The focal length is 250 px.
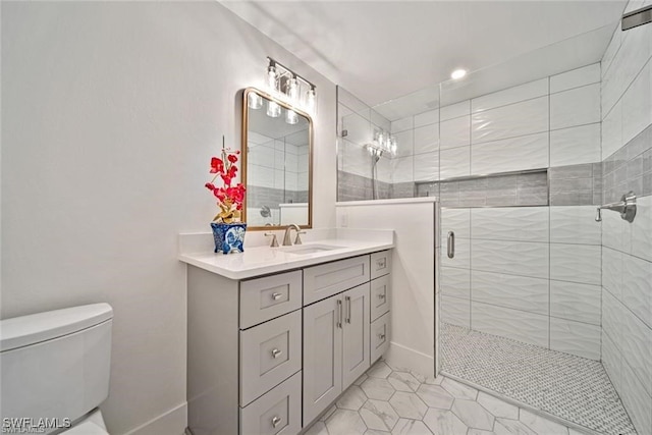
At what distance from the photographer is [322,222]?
2156 mm

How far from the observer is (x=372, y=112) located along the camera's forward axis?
250 centimetres

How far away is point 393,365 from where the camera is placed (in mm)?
1835

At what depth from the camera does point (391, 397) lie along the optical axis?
149cm

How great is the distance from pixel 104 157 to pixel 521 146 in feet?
9.32

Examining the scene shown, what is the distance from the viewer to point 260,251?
1.48 m

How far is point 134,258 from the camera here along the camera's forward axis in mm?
1126

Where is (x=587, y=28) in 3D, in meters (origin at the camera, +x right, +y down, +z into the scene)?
(1.69, -1.23, 1.63)

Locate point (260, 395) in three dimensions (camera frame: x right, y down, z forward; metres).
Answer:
(-0.26, 0.70, 0.98)

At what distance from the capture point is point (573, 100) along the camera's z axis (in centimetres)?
185

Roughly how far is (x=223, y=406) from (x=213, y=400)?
0.35ft

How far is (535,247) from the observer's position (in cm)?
207

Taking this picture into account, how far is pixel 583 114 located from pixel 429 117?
3.41 feet

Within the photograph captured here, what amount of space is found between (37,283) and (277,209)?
1149mm

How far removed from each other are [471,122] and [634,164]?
1232 mm

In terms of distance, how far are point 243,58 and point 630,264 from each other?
2.43 m

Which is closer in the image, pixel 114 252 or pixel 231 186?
pixel 114 252

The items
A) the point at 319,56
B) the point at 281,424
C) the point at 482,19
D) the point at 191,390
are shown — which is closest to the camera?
the point at 281,424

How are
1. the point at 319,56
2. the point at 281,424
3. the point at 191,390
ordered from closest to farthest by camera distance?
the point at 281,424, the point at 191,390, the point at 319,56

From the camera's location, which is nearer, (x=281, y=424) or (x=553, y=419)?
(x=281, y=424)

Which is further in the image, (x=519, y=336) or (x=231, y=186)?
(x=519, y=336)

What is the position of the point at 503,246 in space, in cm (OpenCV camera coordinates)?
(158, 25, 223)

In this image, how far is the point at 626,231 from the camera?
135 centimetres
